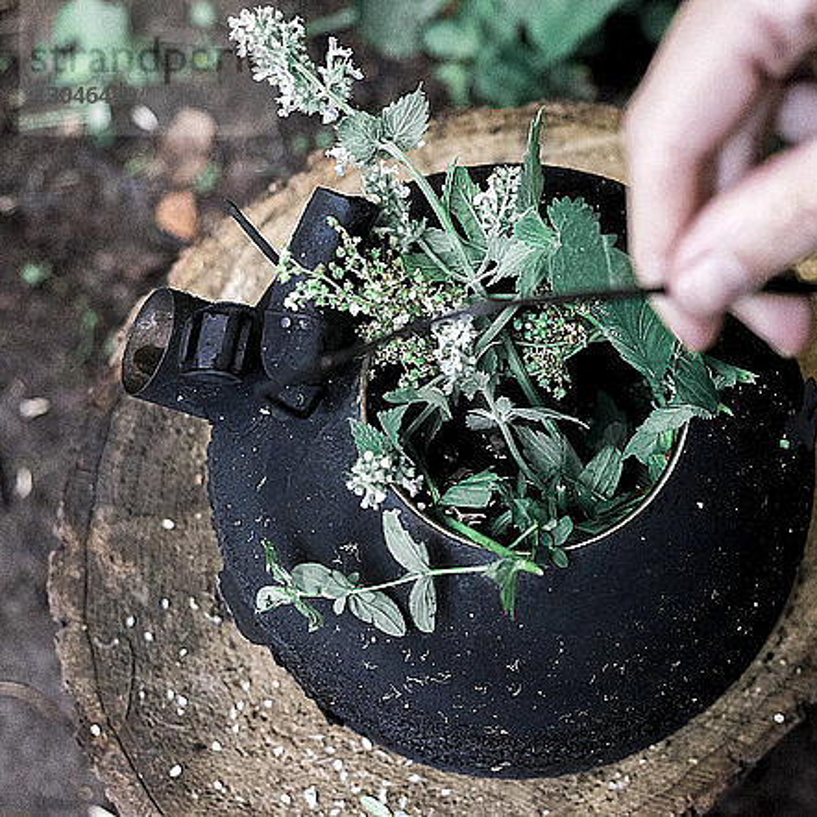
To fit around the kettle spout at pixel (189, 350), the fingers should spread 40 mm.
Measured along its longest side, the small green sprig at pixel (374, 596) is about 84 mm.
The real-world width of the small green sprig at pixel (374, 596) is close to 35 mm.
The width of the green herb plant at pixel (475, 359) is 132 mm.
